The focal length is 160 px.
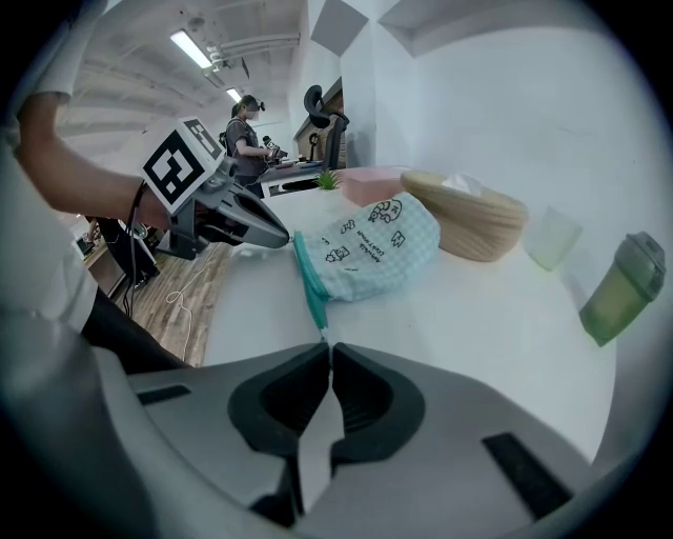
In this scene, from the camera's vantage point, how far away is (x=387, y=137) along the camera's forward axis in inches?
21.62

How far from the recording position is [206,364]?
107 mm

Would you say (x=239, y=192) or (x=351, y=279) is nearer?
(x=351, y=279)

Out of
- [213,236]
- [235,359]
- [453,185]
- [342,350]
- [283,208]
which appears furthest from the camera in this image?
[283,208]

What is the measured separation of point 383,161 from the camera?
613mm

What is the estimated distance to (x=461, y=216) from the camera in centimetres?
17.7

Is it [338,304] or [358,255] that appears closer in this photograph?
[338,304]

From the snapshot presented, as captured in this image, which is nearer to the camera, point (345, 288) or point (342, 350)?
point (342, 350)

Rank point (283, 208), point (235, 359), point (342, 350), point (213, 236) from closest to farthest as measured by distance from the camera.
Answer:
point (342, 350) → point (235, 359) → point (213, 236) → point (283, 208)

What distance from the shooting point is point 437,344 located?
11.4 centimetres

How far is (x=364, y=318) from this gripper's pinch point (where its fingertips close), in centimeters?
4.8

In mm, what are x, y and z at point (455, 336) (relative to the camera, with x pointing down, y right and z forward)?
(65, 107, 117)

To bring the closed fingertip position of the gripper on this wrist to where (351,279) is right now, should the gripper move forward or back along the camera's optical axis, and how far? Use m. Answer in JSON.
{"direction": "forward", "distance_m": 0.051}

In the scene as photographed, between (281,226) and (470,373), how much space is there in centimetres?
26.4

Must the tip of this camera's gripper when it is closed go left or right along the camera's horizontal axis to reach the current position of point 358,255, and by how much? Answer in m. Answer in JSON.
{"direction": "right", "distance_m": 0.032}

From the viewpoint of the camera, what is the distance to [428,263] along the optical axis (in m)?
0.20

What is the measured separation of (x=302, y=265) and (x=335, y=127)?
2.134 ft

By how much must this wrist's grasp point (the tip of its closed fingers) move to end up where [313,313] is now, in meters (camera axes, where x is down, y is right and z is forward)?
(-0.009, -0.015, 0.036)

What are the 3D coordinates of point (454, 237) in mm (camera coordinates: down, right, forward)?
(-41, 172, 199)

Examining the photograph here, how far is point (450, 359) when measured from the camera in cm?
10.3

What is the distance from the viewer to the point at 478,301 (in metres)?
0.14

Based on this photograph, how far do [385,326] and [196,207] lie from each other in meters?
0.24

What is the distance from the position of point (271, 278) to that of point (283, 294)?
34 millimetres

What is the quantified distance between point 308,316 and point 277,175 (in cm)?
142.1

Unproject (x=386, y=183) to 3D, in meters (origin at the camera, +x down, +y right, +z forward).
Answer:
(-0.188, 0.113, 0.334)

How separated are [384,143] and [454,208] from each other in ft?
1.93

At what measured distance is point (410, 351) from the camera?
0.11m
